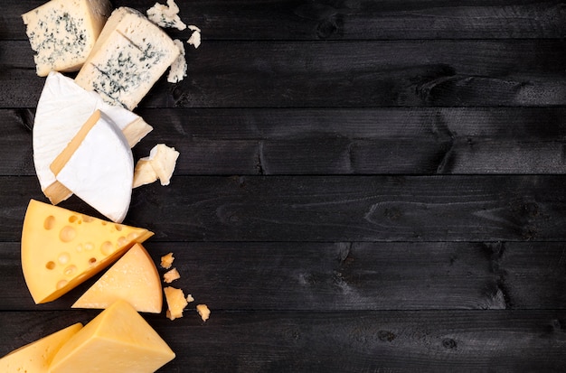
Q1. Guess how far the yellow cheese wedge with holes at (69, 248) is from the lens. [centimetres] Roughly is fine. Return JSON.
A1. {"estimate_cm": 86}

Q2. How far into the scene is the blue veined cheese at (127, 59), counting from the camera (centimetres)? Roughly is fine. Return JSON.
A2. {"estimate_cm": 87}

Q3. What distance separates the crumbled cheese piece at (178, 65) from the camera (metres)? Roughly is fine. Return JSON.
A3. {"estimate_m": 0.89}

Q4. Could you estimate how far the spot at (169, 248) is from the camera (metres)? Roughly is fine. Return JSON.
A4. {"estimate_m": 0.89}

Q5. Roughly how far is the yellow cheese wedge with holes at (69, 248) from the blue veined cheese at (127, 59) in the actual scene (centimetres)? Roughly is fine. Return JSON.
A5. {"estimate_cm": 21}

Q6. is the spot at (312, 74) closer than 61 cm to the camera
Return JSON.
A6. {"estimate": false}

